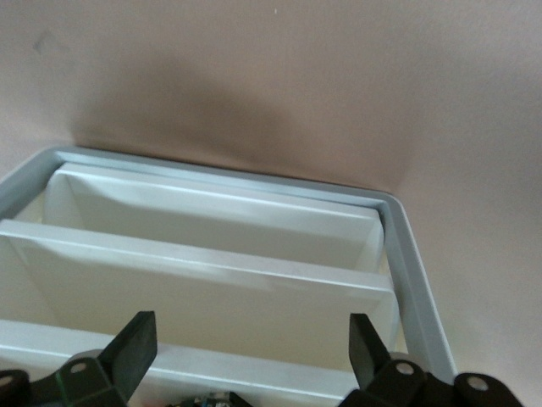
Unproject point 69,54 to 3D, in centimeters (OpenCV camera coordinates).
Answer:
(-13.7, -10.2, 21.9)

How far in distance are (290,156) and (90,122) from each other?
0.514 feet

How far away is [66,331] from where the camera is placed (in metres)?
0.17

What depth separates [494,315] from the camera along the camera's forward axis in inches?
13.62

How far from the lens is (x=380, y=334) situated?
0.20m

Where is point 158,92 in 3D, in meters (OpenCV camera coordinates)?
(-0.081, -0.080, 0.229)

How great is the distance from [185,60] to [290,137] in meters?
0.09

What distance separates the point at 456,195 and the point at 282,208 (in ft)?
0.45

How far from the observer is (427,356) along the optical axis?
161mm

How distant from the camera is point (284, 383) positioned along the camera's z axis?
154 millimetres

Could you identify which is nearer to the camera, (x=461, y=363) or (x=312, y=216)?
(x=312, y=216)

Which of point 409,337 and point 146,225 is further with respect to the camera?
point 146,225

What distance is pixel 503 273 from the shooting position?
30.3 centimetres

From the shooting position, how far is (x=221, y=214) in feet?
0.88

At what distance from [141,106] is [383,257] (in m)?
0.21

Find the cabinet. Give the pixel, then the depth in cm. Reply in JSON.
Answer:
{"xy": [415, 281], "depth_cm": 19.8}

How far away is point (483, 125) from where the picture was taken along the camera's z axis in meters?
0.22

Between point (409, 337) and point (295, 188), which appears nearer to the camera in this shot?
point (409, 337)
